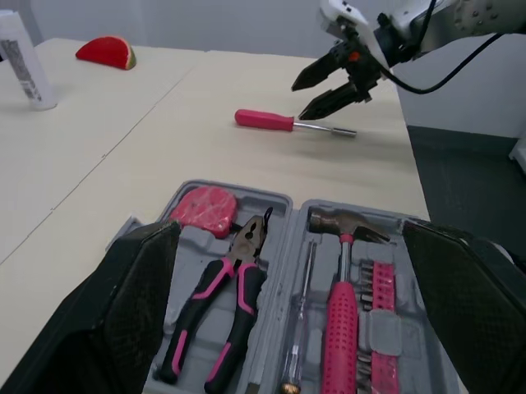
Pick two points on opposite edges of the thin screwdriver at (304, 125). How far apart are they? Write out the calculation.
Real span ≈ 16.9 cm
Opposite edges: (234, 116), (355, 133)
Span in pixels = √((355 - 234)² + (133 - 116)²) = 122 px
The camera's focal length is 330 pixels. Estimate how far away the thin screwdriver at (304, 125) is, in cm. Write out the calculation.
Distance from the camera = focal length × real span / span in pixels = 330 × 16.9 / 122 = 45.7 cm
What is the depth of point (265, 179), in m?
0.376
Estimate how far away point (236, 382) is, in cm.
20.4
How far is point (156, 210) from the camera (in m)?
0.334
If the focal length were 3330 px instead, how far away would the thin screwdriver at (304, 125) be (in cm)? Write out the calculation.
Distance from the camera = focal length × real span / span in pixels = 3330 × 16.9 / 122 = 461.3 cm
